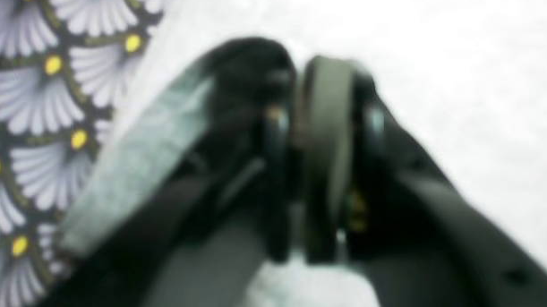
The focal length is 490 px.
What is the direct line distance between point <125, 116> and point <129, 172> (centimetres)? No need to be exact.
I'd say 2 centimetres.
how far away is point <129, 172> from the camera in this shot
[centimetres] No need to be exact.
It's about 18 centimetres away.
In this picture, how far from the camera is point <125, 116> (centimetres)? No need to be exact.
It's roughly 18 centimetres from the lens.
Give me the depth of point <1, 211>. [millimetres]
Close to 175 millimetres.
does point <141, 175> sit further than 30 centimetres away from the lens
nope
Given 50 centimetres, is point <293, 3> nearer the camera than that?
yep
